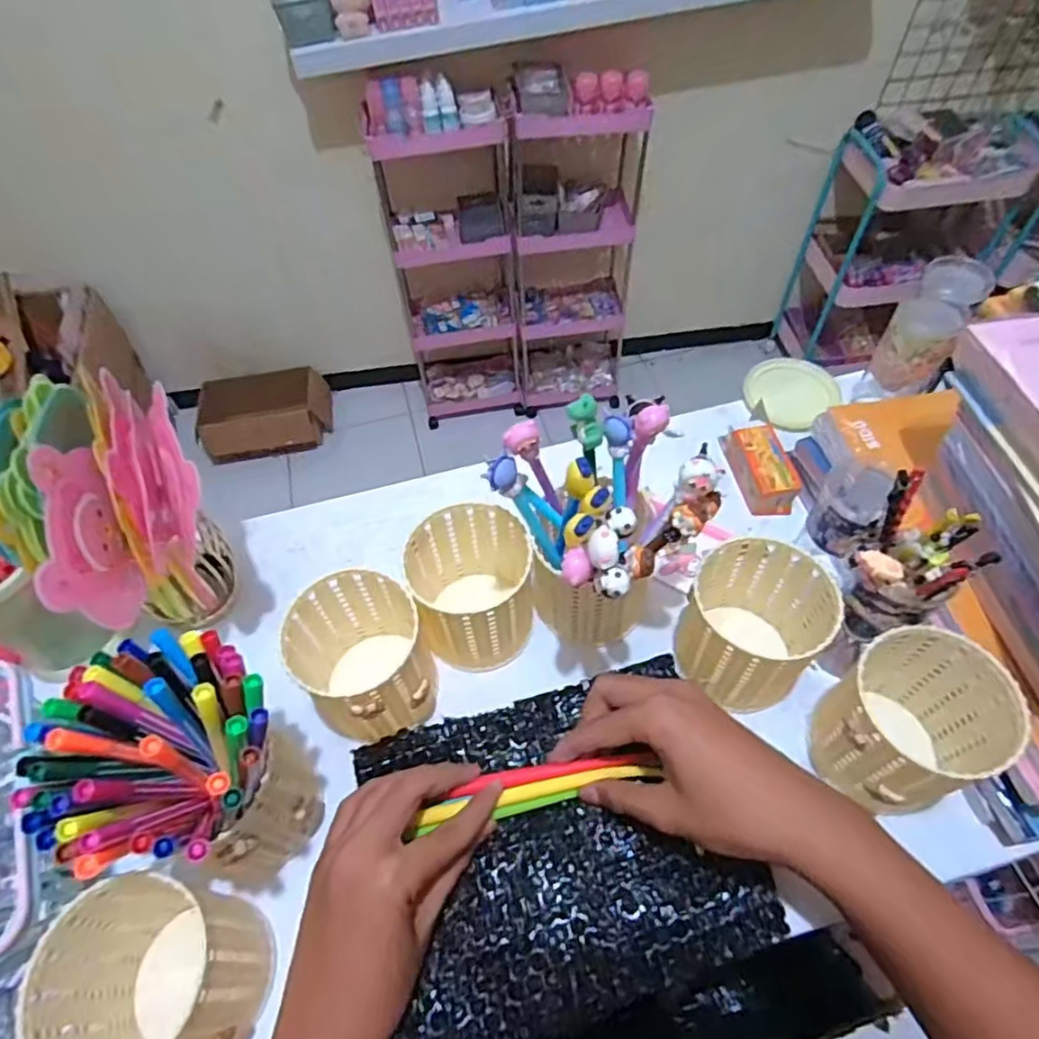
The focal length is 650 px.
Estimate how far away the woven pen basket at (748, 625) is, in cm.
44.0
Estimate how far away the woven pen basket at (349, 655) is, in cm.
43.7
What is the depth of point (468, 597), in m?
0.421
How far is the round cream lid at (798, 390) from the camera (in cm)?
60.8
